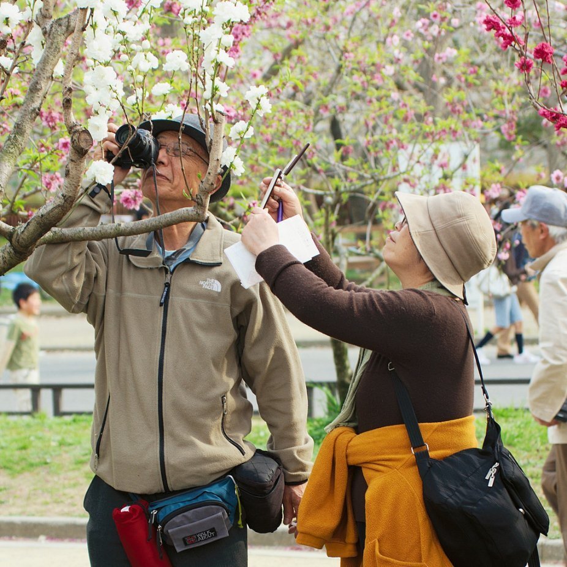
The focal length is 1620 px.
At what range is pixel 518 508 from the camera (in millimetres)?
4684

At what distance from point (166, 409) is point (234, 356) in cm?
47

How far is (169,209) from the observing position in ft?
19.6

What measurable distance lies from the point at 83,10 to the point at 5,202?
6168mm

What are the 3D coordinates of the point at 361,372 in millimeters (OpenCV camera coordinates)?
(247, 282, 5129)

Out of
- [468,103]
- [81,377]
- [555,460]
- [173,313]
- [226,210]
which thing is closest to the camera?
[173,313]

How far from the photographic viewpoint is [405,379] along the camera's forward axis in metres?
4.76

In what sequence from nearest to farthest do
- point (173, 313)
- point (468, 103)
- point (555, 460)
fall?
point (173, 313), point (555, 460), point (468, 103)

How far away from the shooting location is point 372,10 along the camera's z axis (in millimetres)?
14648

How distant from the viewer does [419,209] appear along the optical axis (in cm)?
503

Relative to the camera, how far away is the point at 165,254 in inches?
226

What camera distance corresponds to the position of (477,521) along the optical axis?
175 inches

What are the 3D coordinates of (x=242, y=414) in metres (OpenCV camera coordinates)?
(-0.14, 0.46, 5.75)

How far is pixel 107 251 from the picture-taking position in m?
5.77

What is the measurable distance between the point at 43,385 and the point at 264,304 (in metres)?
10.5

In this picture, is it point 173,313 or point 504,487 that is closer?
point 504,487

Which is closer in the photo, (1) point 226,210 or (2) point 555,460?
(2) point 555,460

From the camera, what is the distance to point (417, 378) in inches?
187

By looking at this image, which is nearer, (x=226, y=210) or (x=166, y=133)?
(x=166, y=133)

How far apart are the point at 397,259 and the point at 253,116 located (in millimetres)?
686

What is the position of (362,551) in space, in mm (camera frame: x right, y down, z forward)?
(242, 827, 4992)

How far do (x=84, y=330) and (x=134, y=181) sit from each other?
26.3 meters

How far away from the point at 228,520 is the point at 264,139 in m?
7.68
